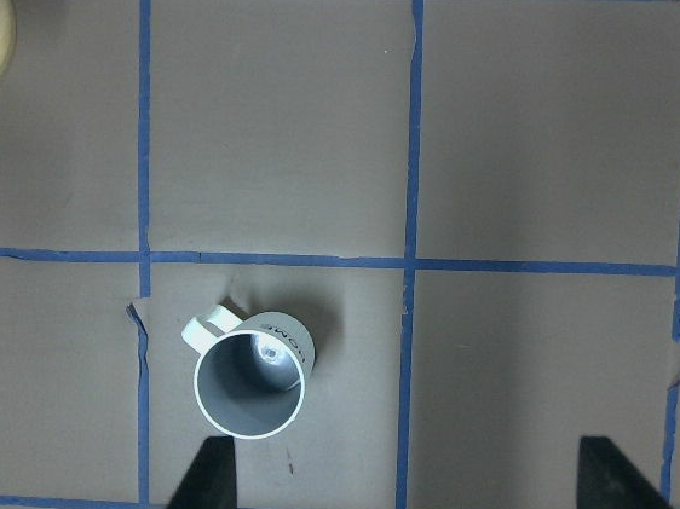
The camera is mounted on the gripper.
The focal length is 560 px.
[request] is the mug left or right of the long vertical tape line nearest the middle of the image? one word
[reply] Left
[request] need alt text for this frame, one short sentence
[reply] A mug lies on a taped grid surface, seen from above between two dark gripper fingers.
[request] the surface at (x=225, y=200) further than 20 centimetres from cam
Reply YES or NO.
[reply] YES
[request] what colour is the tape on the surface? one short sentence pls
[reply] The tape is blue.
